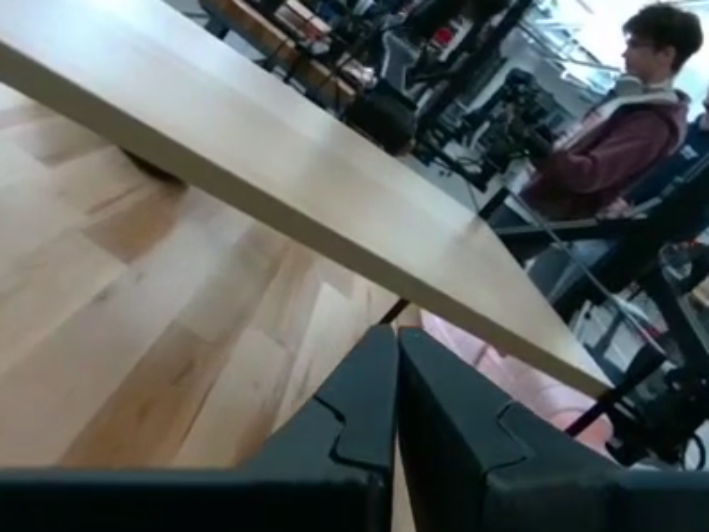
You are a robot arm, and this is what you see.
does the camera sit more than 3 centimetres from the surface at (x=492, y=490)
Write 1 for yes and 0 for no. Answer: 1
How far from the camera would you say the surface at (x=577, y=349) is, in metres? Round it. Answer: about 0.35 metres
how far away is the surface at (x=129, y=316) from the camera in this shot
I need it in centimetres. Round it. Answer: about 35 centimetres
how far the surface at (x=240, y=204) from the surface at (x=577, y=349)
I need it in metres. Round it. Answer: about 0.24 metres
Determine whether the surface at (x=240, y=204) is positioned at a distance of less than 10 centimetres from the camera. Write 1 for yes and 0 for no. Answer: 0
